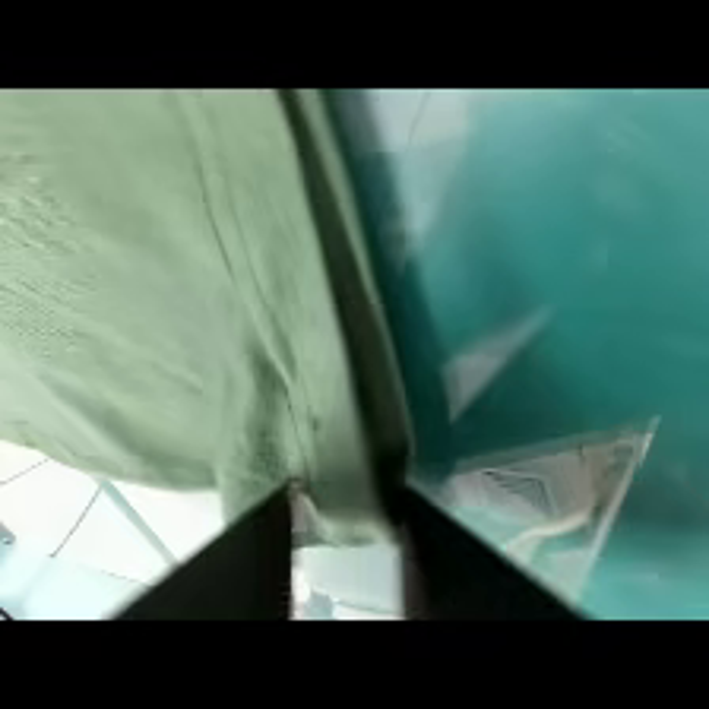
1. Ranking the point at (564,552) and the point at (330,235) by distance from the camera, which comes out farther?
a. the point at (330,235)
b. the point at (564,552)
b
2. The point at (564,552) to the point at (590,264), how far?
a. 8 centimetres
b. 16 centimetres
a
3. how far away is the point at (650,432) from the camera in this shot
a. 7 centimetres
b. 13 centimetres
b
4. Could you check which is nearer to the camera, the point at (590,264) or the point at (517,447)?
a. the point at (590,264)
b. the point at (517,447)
a
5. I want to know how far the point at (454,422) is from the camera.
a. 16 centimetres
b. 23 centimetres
a
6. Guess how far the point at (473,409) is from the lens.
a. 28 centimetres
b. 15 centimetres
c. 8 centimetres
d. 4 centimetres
b
